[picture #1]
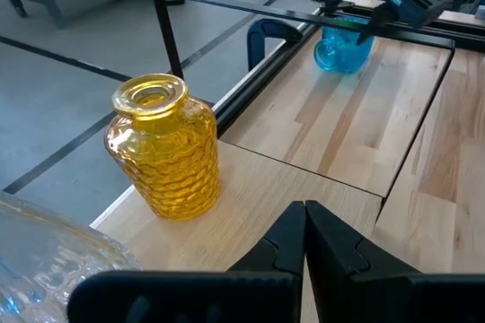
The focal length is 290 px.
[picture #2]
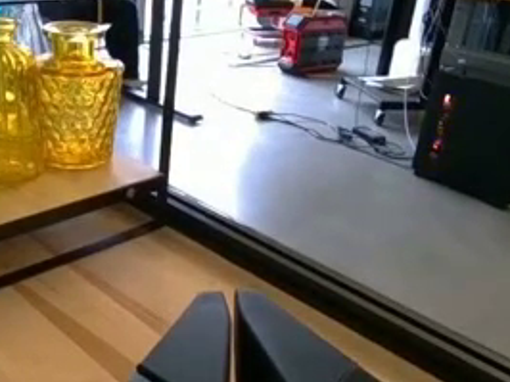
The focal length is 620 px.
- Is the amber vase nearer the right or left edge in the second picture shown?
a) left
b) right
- a
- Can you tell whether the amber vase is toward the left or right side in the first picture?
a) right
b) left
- b
